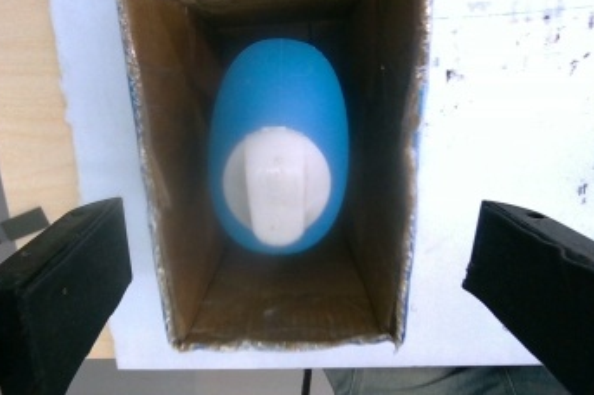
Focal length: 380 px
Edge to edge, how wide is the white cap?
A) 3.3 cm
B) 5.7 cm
A
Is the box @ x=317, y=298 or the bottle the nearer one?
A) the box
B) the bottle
B
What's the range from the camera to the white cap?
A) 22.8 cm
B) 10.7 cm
B
